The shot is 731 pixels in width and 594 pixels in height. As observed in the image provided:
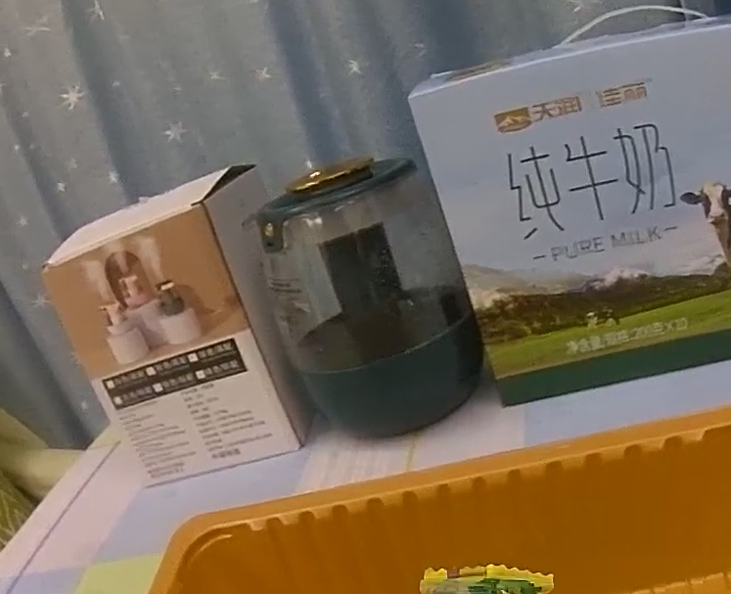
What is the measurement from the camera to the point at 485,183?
407 millimetres

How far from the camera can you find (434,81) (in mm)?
434

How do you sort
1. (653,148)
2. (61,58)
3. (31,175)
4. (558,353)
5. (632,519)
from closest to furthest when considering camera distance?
1. (632,519)
2. (653,148)
3. (558,353)
4. (61,58)
5. (31,175)

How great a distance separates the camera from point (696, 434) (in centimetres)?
24.8

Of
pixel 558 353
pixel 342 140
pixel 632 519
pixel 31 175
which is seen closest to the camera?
pixel 632 519

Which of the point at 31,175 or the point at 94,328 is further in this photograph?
the point at 31,175

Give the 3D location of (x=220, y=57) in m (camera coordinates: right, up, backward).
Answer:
(-0.167, 0.273, -0.786)

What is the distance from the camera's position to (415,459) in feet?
1.44

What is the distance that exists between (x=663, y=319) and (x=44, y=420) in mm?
1226

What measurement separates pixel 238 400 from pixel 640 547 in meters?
0.30

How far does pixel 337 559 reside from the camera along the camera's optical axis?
0.29 m

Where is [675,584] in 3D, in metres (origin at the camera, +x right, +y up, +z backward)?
(0.124, -0.114, -0.260)

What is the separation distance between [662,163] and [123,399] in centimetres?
38.4

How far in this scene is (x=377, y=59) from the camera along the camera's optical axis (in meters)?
0.71

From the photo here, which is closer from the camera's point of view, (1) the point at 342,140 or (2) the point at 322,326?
(2) the point at 322,326

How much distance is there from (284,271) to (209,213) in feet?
0.21

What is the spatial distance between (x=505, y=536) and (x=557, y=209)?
201mm

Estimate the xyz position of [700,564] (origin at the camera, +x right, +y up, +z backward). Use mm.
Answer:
(133, -104, -255)

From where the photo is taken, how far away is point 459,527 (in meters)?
0.28

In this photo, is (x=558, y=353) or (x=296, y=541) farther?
(x=558, y=353)

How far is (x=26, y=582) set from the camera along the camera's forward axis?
0.46 m

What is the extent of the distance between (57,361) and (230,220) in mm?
857

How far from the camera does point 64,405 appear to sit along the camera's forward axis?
128.5 centimetres
